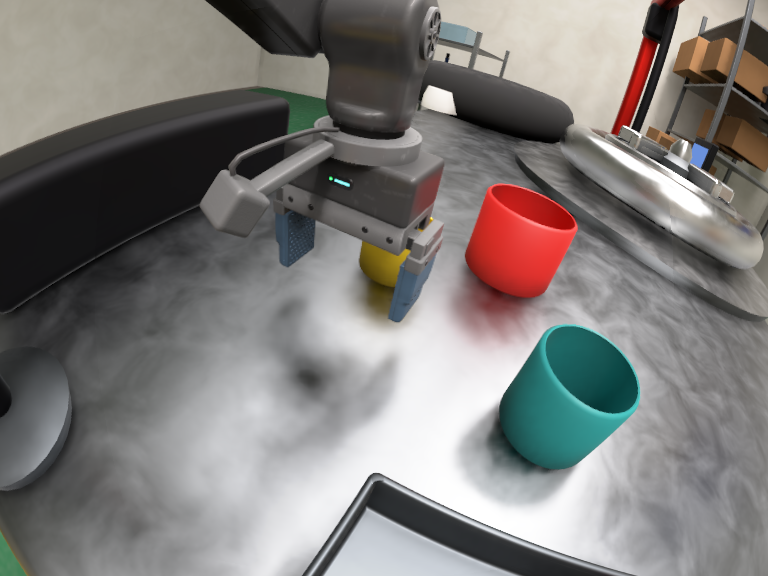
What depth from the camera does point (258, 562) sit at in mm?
151

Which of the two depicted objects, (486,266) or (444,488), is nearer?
(444,488)

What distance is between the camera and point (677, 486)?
217mm

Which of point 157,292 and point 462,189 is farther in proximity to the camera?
point 462,189

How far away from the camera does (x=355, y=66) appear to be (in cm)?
17.9

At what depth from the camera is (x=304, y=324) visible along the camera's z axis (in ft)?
0.982

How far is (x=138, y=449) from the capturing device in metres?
0.181

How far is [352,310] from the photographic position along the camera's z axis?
0.324 m

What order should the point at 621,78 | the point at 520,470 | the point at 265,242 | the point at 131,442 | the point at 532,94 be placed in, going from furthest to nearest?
the point at 621,78 > the point at 532,94 > the point at 265,242 > the point at 520,470 > the point at 131,442

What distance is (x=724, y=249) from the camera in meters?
0.540

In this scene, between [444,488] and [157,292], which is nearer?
[444,488]

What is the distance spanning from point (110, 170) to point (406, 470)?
0.359 meters

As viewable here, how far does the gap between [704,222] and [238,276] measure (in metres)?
0.820

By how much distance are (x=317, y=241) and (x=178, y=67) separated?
5.353 meters

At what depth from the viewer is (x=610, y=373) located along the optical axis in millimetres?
243

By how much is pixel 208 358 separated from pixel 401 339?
0.514ft

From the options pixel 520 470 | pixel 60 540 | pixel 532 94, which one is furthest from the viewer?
pixel 532 94

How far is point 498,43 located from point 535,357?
4.694 metres

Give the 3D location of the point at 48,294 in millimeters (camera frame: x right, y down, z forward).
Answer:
(-322, 6, 250)

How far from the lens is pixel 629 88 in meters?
1.993

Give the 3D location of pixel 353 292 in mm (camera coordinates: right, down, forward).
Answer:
(-29, 4, 344)

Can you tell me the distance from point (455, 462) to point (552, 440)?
0.066 meters

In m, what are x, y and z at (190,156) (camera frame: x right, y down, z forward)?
(-0.216, -0.147, 0.355)
